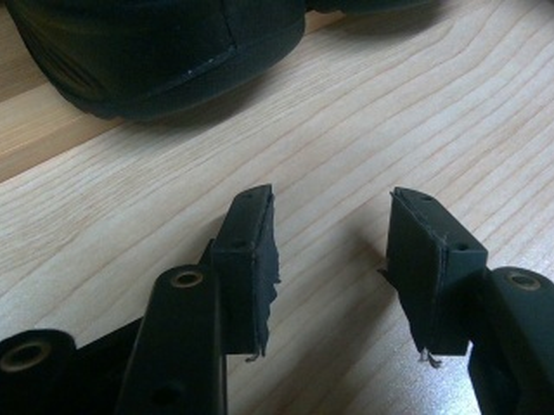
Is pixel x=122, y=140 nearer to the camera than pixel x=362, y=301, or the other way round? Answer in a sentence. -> Pretty sure it's pixel x=362, y=301.
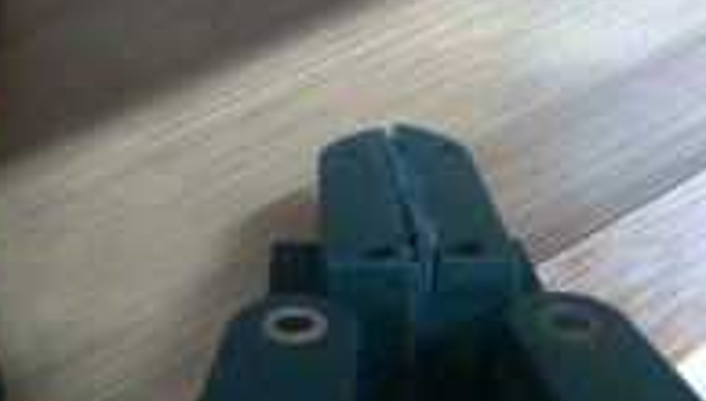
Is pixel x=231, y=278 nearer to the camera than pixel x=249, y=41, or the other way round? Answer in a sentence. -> Pretty sure it's pixel x=231, y=278.
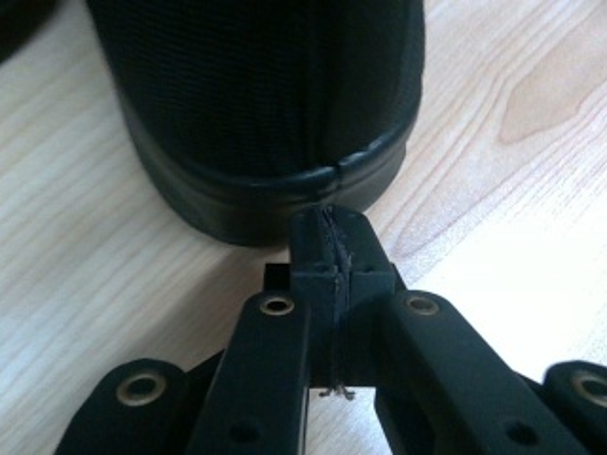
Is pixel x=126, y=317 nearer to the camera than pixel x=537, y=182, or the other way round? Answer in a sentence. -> Pretty sure it's pixel x=126, y=317.
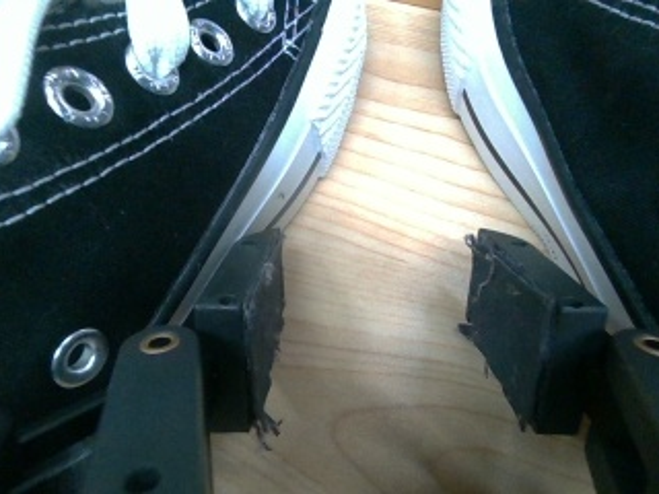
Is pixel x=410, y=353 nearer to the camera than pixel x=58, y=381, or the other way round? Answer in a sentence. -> Pretty sure it's pixel x=58, y=381.
